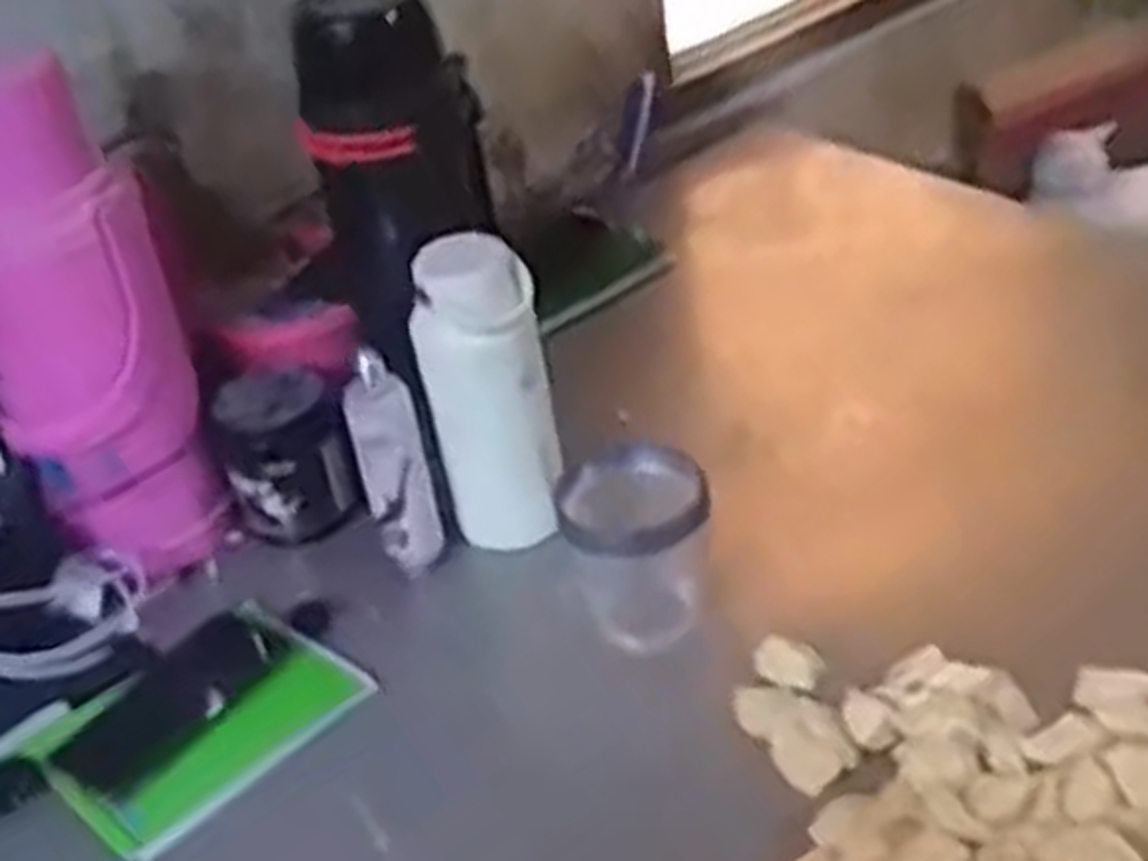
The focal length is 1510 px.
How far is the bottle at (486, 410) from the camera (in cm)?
112.6
